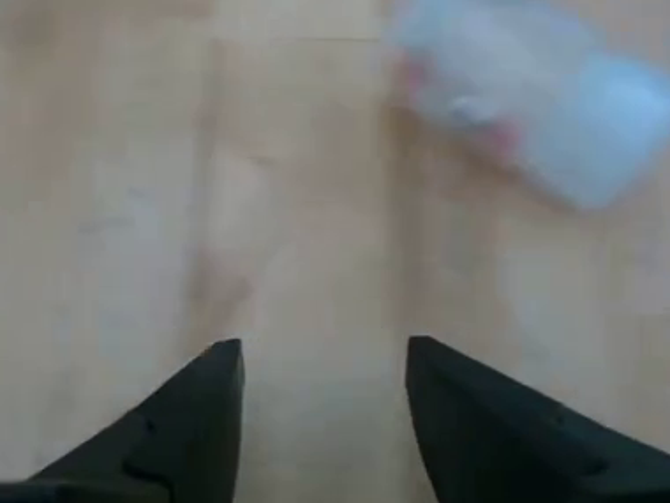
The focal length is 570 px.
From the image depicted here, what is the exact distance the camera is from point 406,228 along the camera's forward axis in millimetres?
139

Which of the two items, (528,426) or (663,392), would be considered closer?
(528,426)

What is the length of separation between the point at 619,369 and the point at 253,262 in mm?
84

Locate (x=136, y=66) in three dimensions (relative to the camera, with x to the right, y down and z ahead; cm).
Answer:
(-5.5, -5.1, 15.4)

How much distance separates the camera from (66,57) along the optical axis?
0.501ft

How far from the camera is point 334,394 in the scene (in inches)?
4.76

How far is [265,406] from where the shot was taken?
11.8 centimetres

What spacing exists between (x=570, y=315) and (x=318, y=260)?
58mm

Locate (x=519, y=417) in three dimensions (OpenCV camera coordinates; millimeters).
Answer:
(23, 21, 74)

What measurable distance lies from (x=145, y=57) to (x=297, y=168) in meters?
0.056

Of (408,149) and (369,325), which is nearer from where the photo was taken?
(369,325)

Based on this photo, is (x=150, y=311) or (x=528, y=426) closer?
(x=528, y=426)

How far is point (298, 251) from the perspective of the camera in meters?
0.134

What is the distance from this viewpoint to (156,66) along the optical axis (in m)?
0.154

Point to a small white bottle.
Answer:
(533,78)

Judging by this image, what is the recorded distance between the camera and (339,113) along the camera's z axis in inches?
6.00

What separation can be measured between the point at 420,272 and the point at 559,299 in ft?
0.105

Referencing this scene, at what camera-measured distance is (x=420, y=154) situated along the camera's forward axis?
0.489 ft
